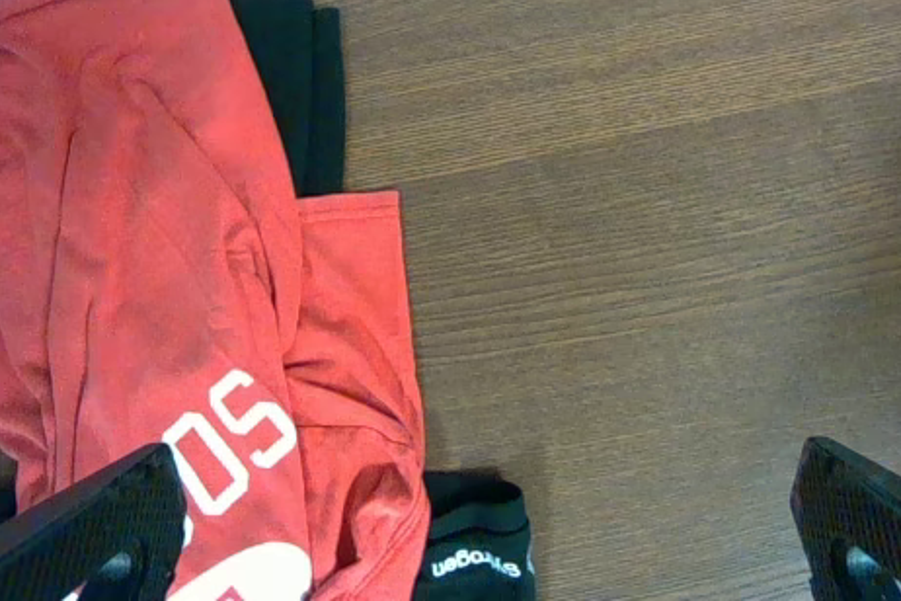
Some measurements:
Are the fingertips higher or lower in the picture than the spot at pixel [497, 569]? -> Higher.
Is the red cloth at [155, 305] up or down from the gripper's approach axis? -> Down.
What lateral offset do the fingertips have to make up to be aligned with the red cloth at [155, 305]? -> Left 7.1 in.
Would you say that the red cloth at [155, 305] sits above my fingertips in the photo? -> Yes.
